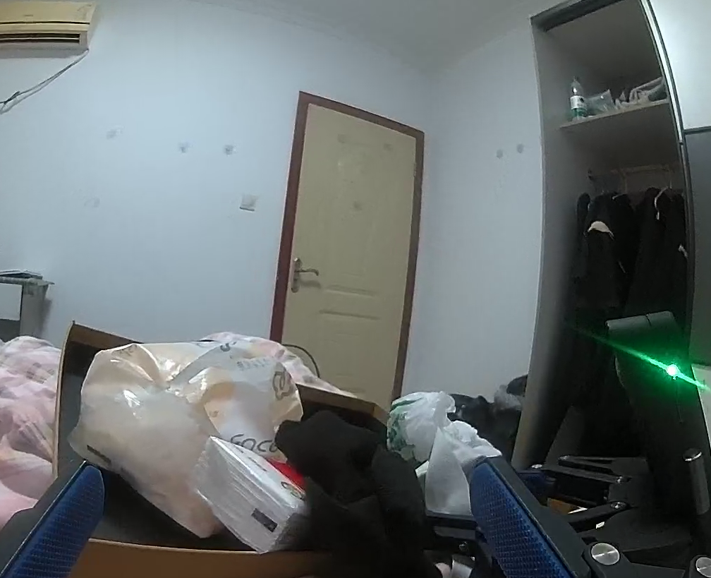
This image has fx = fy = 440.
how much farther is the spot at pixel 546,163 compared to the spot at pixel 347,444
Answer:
Approx. 3.7 feet
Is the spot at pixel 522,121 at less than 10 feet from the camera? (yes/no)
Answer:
Yes
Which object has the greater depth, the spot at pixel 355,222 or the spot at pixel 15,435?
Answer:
The spot at pixel 355,222
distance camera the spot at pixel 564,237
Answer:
Approx. 4.3 feet
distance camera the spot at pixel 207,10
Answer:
Approx. 7.0 feet
